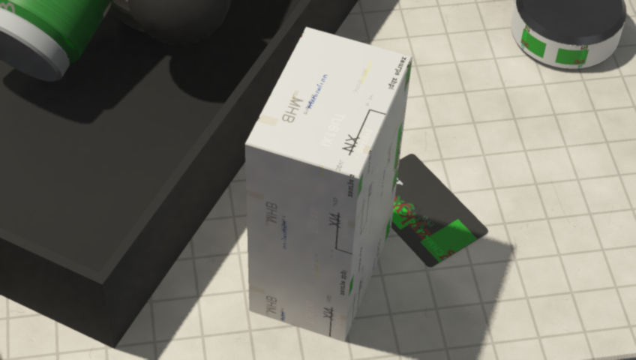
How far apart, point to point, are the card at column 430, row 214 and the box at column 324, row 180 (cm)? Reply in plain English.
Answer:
The distance is about 20.3 centimeters.
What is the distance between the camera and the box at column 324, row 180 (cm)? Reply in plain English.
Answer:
I'd say 70.9 centimeters.
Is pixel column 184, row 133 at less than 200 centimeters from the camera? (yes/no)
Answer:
Yes.
